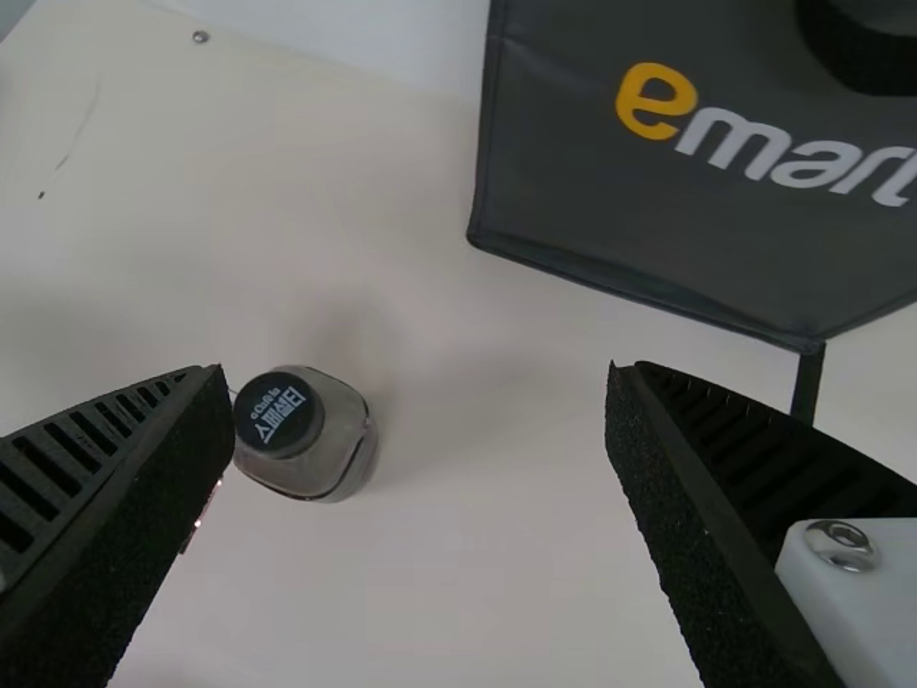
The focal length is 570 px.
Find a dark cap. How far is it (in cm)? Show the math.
Position in the image: (278, 412)
Endpoints: (247, 384), (308, 446)
Apparent size = √((308 − 247)² + (446 − 384)²) = 87 px
Real size ≈ 4.1 cm
Depth = focal length × real size / apparent size = 570 × 4.1 / 87 = 26.9 cm
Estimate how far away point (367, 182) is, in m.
0.485
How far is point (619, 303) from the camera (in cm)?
45.7
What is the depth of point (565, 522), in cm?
40.0
